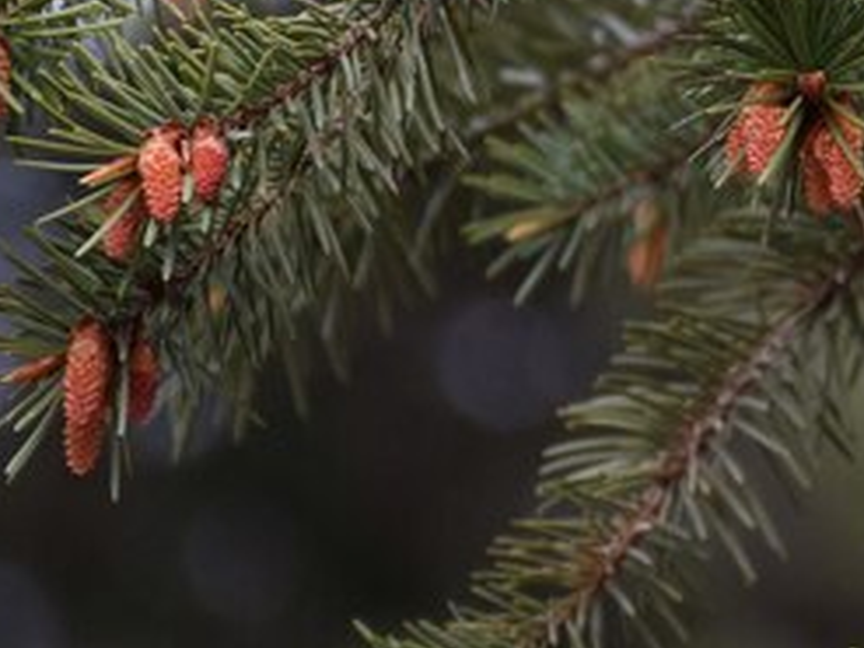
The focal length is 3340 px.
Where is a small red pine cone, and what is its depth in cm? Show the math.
Location: (89, 394)
Edge pixels: (85, 474), (92, 320)
Apparent size = √((92 − 85)² + (474 − 320)²) = 154 px
Actual size ≈ 2.0 cm
Depth = focal length × actual size / apparent size = 3340 × 2.0 / 154 = 43.4 cm
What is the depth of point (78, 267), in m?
0.438
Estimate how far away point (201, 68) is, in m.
0.430
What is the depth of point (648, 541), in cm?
51.3
